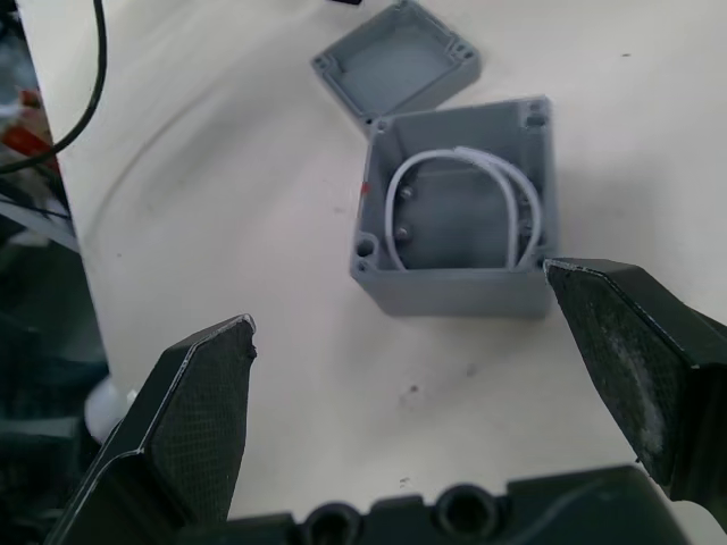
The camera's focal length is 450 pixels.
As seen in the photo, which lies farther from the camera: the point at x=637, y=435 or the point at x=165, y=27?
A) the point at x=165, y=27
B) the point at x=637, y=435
A
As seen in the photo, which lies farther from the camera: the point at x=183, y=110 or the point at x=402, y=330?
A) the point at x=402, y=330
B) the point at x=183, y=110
B
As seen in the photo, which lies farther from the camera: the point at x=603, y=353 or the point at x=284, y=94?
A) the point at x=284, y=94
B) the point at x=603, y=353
A
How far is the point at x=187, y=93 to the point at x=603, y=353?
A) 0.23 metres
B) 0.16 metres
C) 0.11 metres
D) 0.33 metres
D
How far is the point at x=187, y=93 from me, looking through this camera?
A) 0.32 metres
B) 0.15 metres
A
